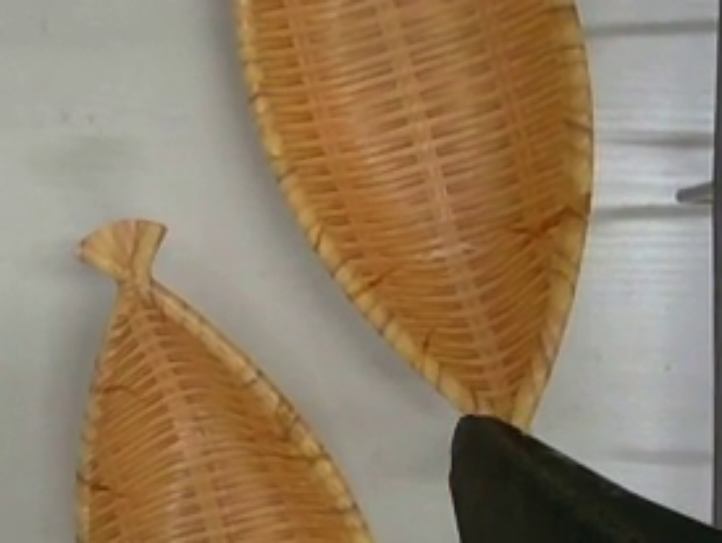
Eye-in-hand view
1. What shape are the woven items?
Like a fish or a pointed leaf
2. What's the 3D distance the leaf-shaped plate at [408, 51] to point [185, 17], in cm? Digits only.
8.3
3. How much is the distance from point [542, 434] to point [195, 473], in cm? Digits only.
12.4
4. Say the depth of the leaf-shaped plate at [408, 51]. Report lengths in cm. Digits only.
36.6
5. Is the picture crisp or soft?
The picture is somewhat soft and blurry, with fine detail smeared.
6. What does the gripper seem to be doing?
It seems to be reaching for or handling one of the woven items, though it isn't clear whether it is picking it up or putting it down.
